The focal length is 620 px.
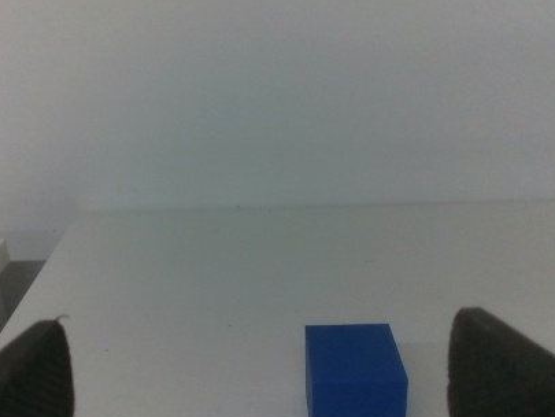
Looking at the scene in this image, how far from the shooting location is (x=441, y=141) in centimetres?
62.0

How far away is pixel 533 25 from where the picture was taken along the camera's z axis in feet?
1.884

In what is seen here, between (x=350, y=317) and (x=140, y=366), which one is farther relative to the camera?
(x=350, y=317)

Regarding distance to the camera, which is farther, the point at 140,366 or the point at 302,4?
the point at 302,4

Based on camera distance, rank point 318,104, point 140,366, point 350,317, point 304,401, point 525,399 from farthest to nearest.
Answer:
point 318,104 > point 350,317 > point 140,366 > point 304,401 > point 525,399

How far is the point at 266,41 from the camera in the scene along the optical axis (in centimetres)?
57.6

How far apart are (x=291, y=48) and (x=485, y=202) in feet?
0.827

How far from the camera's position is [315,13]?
1.859 ft

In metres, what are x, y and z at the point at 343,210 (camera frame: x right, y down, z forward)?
(0.067, 0.002, 0.636)

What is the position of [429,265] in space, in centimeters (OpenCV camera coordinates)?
(12.8, 4.8, 53.5)

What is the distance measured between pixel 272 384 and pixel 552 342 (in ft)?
0.639

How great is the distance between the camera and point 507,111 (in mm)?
608

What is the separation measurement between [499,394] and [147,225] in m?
0.541

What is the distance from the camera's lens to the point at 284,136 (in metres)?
0.615

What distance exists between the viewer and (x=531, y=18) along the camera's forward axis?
1.877 ft

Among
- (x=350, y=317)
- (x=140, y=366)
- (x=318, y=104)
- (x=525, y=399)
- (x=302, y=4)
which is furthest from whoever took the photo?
(x=318, y=104)

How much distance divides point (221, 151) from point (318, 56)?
0.133 metres

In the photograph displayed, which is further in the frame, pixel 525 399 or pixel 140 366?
pixel 140 366

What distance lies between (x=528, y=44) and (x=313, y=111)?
0.202 m

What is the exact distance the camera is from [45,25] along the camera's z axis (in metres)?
0.566

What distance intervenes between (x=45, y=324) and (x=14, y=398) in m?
0.021

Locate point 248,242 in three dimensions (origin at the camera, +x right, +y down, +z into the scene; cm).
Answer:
(-2.7, 3.1, 58.0)

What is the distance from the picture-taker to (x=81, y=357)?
429mm
